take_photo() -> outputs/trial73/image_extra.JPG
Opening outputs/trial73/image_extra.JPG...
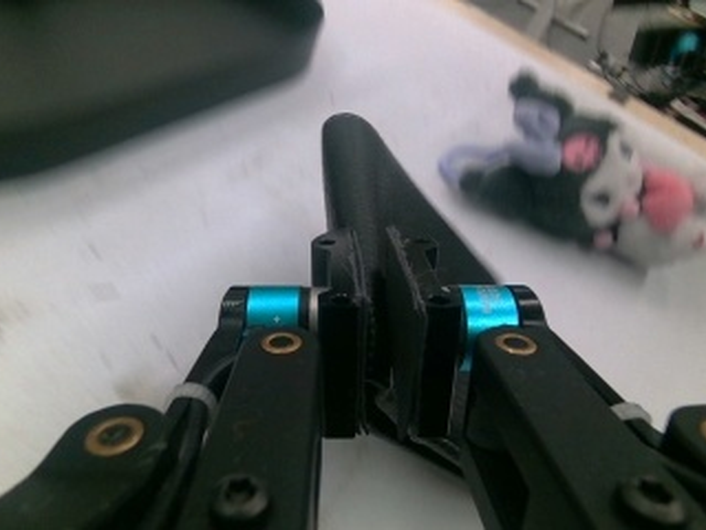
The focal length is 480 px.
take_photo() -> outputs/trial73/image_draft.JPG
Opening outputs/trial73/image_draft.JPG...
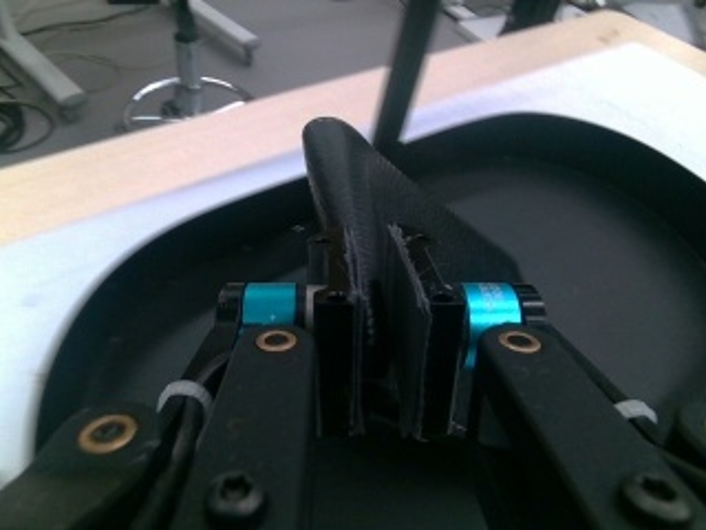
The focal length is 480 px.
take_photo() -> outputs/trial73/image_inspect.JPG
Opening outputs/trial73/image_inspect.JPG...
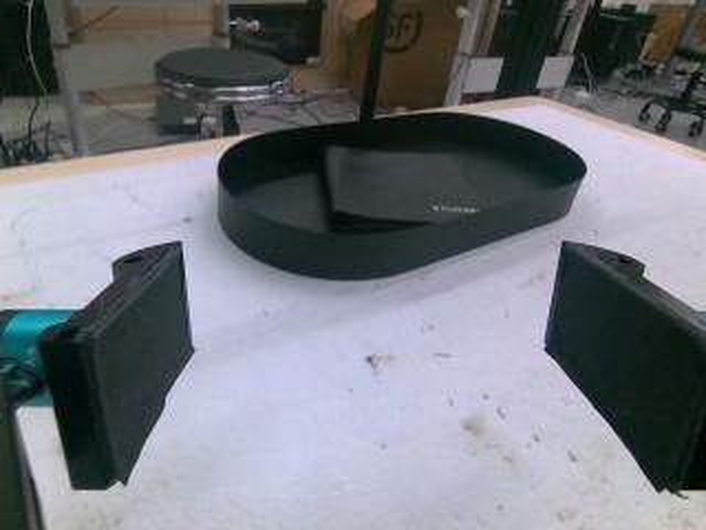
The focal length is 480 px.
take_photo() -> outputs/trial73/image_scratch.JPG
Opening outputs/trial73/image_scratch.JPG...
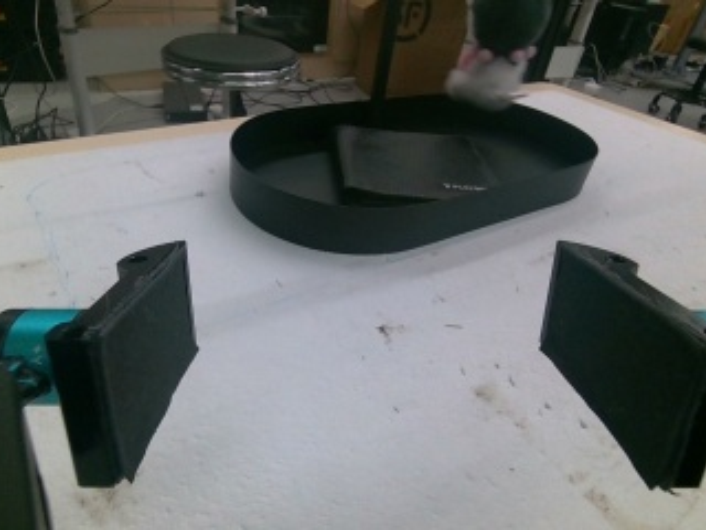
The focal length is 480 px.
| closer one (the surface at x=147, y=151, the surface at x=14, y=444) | The surface at x=14, y=444. |
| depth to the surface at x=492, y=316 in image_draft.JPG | 8.6 centimetres. |
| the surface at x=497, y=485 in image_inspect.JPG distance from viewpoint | 17.7 centimetres. |
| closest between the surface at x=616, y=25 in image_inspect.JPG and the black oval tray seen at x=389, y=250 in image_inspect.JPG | The black oval tray seen at x=389, y=250 in image_inspect.JPG. |
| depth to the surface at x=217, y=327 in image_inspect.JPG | 22.4 centimetres. |
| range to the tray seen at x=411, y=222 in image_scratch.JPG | 27.0 centimetres. |
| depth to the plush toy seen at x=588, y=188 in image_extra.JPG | 26.1 centimetres. |
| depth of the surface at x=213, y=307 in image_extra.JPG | 17.8 centimetres. |
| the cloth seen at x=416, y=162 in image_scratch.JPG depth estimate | 34.2 centimetres. |
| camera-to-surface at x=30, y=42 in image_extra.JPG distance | 23.3 centimetres. |
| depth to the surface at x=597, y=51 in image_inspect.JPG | 358.6 centimetres. |
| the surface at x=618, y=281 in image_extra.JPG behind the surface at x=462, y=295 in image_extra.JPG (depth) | 19.7 centimetres. |
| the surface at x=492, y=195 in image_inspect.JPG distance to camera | 38.7 centimetres. |
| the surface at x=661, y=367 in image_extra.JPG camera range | 24.5 centimetres. |
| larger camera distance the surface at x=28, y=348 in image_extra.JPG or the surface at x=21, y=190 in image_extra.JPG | The surface at x=21, y=190 in image_extra.JPG. |
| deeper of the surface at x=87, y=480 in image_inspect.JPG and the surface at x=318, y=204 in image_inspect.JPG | The surface at x=318, y=204 in image_inspect.JPG. |
